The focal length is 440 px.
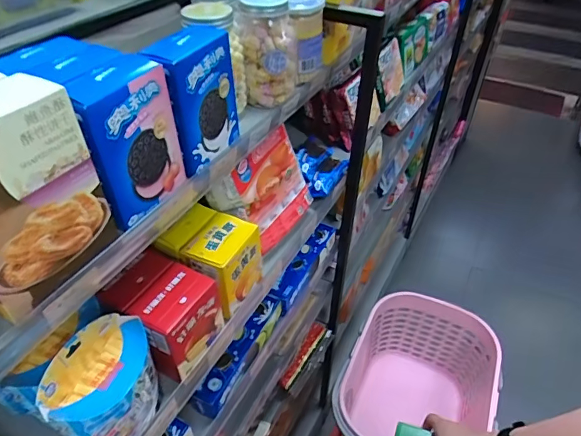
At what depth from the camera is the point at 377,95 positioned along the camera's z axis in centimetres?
92.3

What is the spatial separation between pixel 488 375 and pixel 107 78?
104.6 cm

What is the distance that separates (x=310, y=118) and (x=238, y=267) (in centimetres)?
40.5

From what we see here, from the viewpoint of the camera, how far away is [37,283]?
354 mm

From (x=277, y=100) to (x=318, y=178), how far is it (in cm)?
18.8

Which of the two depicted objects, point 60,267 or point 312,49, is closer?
point 60,267

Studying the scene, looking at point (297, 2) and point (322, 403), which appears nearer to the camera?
point (297, 2)

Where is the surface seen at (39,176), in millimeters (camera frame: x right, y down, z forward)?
(-183, -30, 324)

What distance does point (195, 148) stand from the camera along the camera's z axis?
0.480 meters

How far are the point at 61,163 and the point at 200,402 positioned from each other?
0.444m

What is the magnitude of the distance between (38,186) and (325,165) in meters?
0.539

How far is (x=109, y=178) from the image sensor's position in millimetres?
396

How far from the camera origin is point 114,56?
407 millimetres

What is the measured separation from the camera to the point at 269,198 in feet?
2.114

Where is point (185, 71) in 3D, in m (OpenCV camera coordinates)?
(-0.101, -0.141, 0.425)

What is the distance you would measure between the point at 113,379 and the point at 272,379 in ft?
1.696

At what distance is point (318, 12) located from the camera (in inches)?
24.08

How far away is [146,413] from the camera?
474mm

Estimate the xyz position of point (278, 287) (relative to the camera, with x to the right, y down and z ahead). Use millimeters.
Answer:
(-22, 126, 809)

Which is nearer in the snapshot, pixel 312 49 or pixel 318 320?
pixel 312 49

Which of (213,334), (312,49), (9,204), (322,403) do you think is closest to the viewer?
(9,204)

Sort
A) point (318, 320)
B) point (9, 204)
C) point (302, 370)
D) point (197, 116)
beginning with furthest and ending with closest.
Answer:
point (318, 320) > point (302, 370) > point (197, 116) > point (9, 204)

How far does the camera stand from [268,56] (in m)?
0.567
